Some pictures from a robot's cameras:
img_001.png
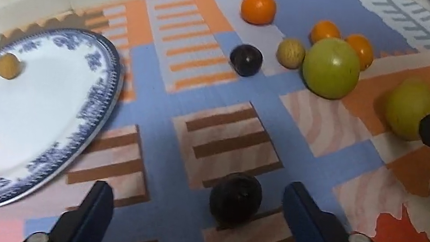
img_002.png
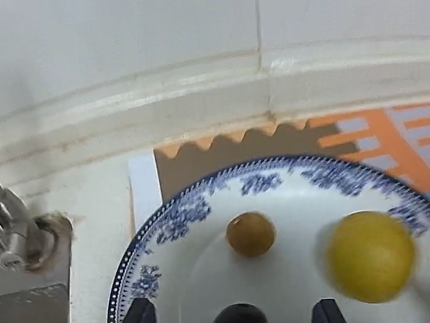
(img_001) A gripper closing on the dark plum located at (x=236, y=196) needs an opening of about one inch.
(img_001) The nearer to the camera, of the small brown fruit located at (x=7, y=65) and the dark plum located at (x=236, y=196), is the dark plum.
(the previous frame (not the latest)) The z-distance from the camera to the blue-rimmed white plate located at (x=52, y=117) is eight inches.
